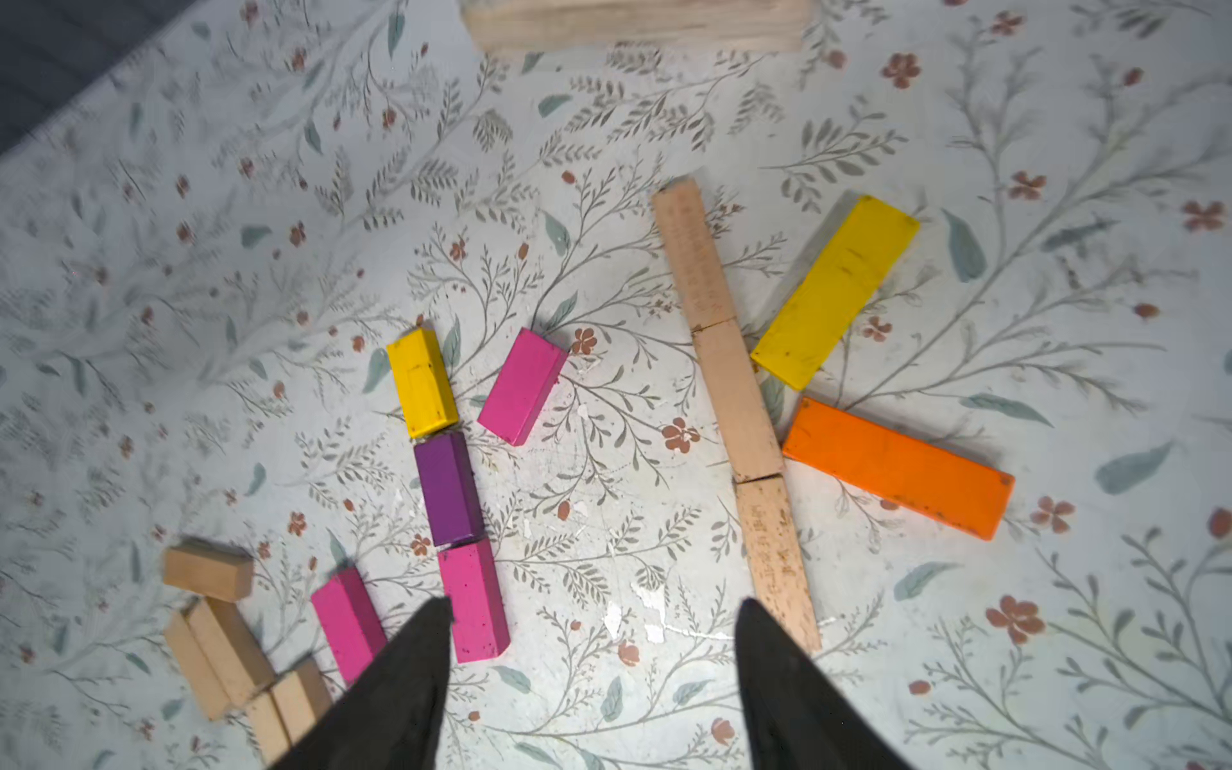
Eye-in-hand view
the slanted magenta block @ (536,359) size along longest axis - 60 mm.
breadth of the slanted magenta block @ (536,359) - 32 mm.
the yellow block @ (870,242) grip opening - 29 mm.
the orange block @ (900,469) grip opening - 28 mm.
the slanted magenta block @ (536,359) distance from lens - 253 mm.
closest to lens, the purple wooden block @ (446,479) or the orange block @ (900,469) - The orange block.
width of the purple wooden block @ (446,479) - 32 mm.
